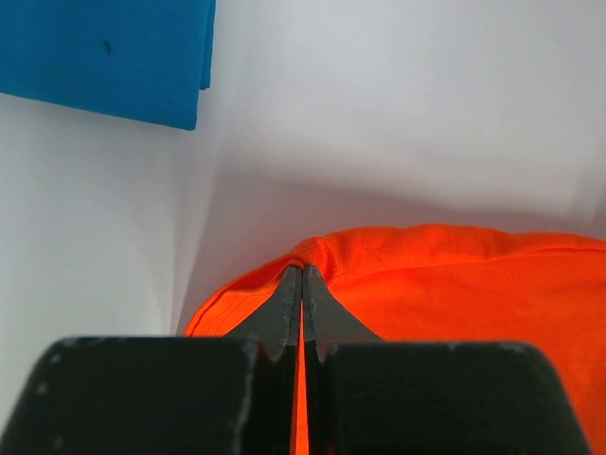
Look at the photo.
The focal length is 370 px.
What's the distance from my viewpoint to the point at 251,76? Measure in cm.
Roughly 22.9 cm from the viewpoint.

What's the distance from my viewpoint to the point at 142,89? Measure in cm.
Roughly 19.4 cm from the viewpoint.

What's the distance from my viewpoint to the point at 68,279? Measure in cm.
Roughly 21.2 cm from the viewpoint.

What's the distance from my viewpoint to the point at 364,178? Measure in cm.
Roughly 27.0 cm from the viewpoint.

